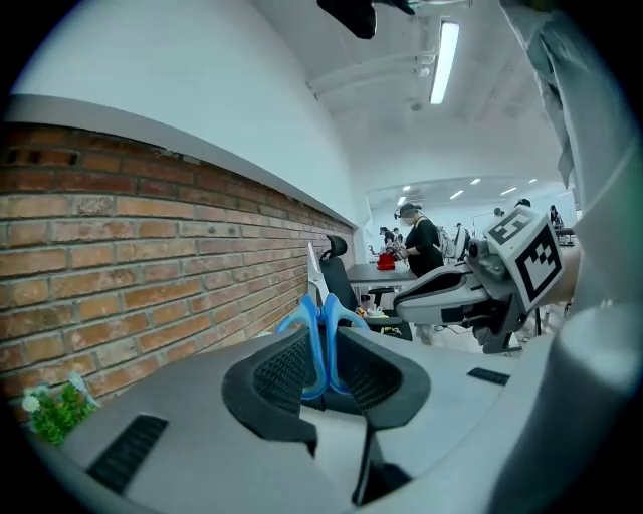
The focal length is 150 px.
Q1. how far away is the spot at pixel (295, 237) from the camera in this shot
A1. 39.7 inches.

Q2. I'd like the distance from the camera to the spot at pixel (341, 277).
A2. 51.8 inches.

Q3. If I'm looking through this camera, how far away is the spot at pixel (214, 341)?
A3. 16.7 inches.

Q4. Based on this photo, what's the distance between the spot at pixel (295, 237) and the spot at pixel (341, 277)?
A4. 22.0 inches.

